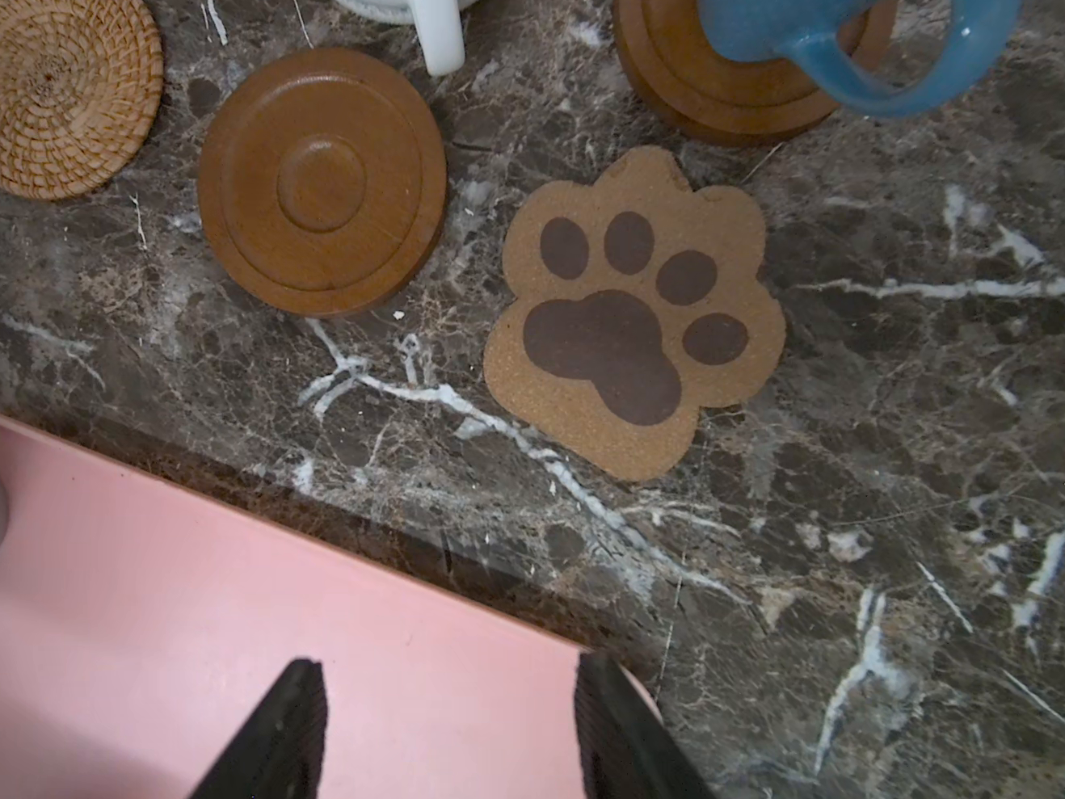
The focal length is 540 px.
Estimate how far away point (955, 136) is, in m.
0.221
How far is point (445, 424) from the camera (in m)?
0.231
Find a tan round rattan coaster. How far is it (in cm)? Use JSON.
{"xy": [56, 62], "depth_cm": 25.3}
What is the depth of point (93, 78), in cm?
25.0
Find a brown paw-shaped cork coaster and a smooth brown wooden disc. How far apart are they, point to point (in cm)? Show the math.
Brown paw-shaped cork coaster: pixel (637, 334), depth ≈ 22.0 cm
Smooth brown wooden disc: pixel (325, 156), depth ≈ 23.7 cm
Offset in the image plane ≈ 15.0 cm
Depth offset = 23.7 - 22.0 = 1.7 cm
Total distance = √(offset in the image plane² + depth offset²) = √(15.0² + 1.7²) = 15.1 cm
